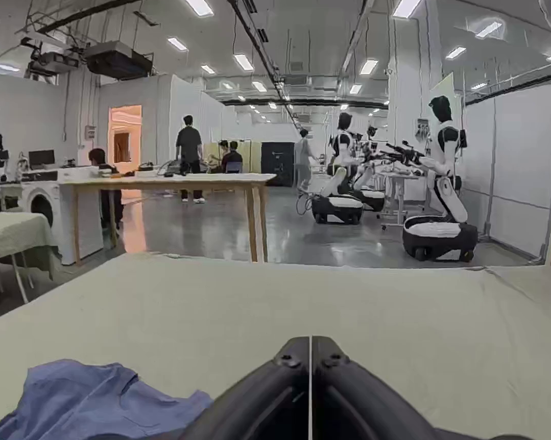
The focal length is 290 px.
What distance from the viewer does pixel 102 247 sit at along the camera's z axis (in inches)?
105.85

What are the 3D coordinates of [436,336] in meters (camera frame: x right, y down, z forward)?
(0.386, 0.291, 0.599)

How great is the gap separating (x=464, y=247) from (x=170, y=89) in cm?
683.2

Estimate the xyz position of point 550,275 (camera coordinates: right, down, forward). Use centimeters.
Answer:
(112.5, 24.5, 82.1)

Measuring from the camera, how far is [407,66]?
5086 mm

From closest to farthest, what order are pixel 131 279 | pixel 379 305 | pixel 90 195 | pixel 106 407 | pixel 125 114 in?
pixel 106 407 < pixel 379 305 < pixel 131 279 < pixel 90 195 < pixel 125 114

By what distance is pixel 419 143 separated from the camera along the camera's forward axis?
5.275m

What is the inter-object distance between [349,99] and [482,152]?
4946mm

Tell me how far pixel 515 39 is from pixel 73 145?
1166.5 cm

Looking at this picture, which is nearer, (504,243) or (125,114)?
(504,243)

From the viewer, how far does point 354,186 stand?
5.037 meters

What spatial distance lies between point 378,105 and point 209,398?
7.672 meters

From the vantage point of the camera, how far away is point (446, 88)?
3.094 m

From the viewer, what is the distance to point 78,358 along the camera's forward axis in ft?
1.681

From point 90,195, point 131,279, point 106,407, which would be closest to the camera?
point 106,407

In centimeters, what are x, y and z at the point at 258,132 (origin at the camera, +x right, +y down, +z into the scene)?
(-47.3, -231.8, 747.5)

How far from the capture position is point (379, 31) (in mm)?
5631

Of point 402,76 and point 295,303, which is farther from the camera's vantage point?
point 402,76

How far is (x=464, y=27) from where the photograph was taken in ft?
16.349

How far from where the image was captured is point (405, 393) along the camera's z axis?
43.3cm

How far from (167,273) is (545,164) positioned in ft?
10.338

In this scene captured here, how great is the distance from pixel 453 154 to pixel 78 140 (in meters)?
7.800

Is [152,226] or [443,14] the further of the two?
[443,14]
